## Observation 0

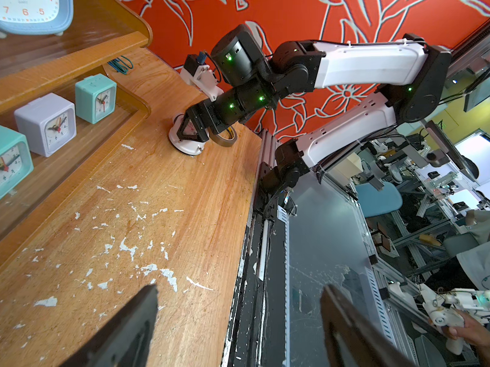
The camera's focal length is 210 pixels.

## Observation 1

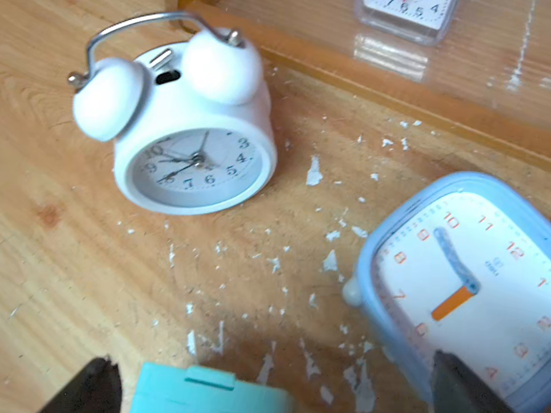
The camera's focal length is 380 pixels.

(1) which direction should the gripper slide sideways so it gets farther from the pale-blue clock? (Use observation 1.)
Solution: Left.
